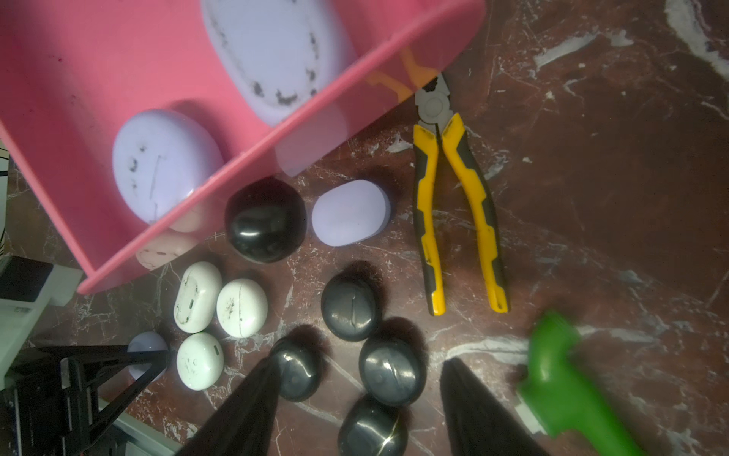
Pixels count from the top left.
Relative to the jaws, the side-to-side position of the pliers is 54 millimeters to the right.
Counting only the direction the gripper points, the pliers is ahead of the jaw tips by 121 millimeters.
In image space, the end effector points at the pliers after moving up.
